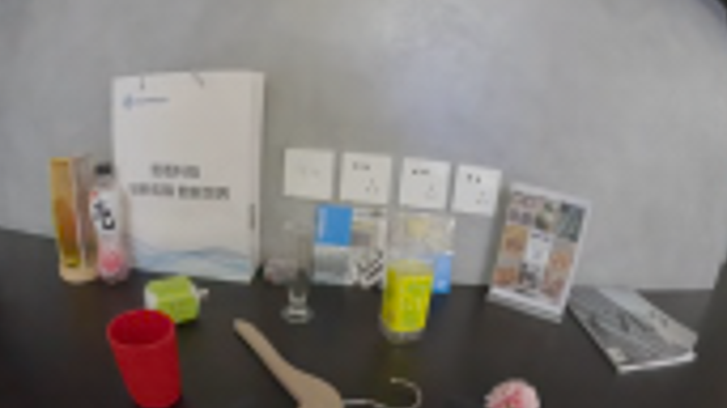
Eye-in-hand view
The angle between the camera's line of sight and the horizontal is 14°.
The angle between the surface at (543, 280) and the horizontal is 85°.
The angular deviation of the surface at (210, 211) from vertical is 4°.
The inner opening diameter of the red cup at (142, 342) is 6.6 cm.
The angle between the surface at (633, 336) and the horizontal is 0°.
